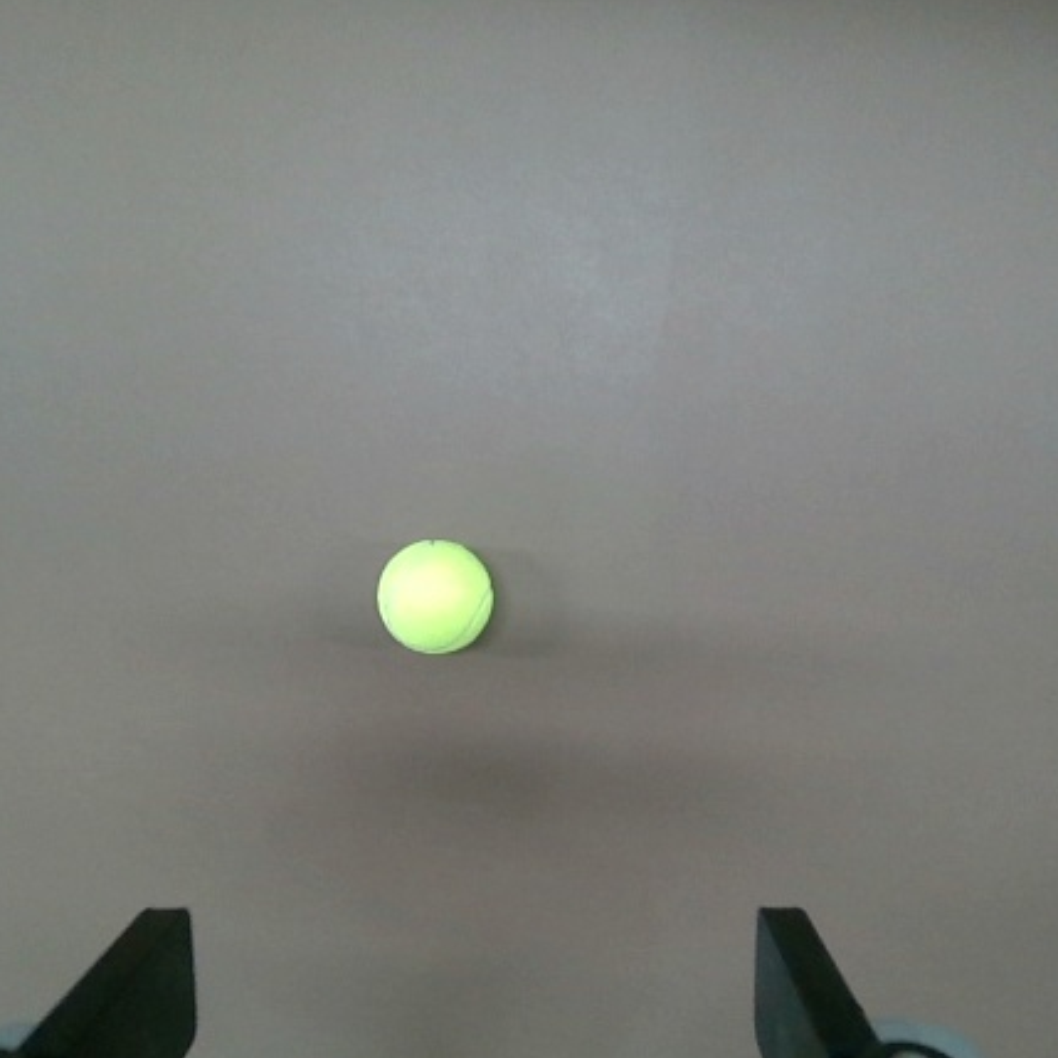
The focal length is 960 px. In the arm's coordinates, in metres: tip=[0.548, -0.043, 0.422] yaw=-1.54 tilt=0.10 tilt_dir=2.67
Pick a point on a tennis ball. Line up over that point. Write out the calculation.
Tennis ball: at (435, 590)
Where the gripper would land: (553, 547)
Gap right in the image ≈ -0.065 m
Gap up in the image ≈ -0.016 m
Image right, in the arm's axes = (cos(yaw), sin(yaw)) = (cos(-1.54), sin(-1.54)) = (0.031, -1.000)
Image up, in the arm's axes = (-sin(yaw), cos(yaw)) = (1.000, 0.031)
Move = gap right × image right + gap up × image up = -0.065 × (0.031, -1.000) + (-0.016) × (1.000, 0.031) = (-0.018, 0.065) m
New position = tip + move = (0.548, -0.043) + (-0.018, 0.065) = (0.530, 0.022) m
Length of the move = √((-0.018)² + 0.065²) = 0.067 m
Already lined up (within 0.02 m)? 0.067 ≥ 0.02, so no
